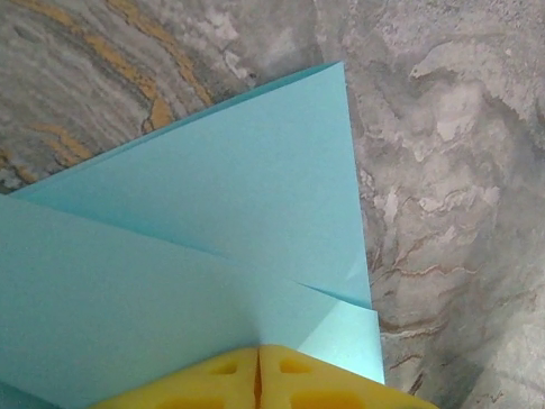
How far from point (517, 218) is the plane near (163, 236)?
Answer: 15.3 centimeters
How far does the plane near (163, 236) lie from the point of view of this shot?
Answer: Around 7.0 centimeters.
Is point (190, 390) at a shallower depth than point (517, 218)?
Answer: Yes
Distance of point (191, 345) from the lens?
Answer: Its depth is about 7.8 centimeters.
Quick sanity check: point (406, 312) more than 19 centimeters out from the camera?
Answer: No
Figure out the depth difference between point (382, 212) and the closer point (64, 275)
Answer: My estimate is 5.3 centimeters.
